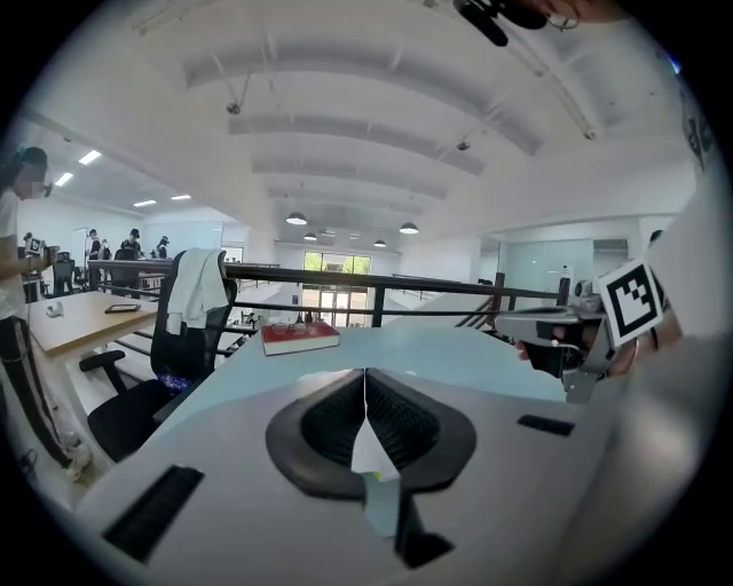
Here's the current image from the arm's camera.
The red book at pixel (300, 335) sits 0.57 m from the camera.
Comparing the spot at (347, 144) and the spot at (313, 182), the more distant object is the spot at (313, 182).
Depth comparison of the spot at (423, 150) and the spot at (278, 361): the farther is the spot at (423, 150).
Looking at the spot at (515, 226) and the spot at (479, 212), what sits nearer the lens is the spot at (515, 226).
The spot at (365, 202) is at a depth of 5.01 m.
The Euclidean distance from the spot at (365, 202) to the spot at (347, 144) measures 2.07 m.
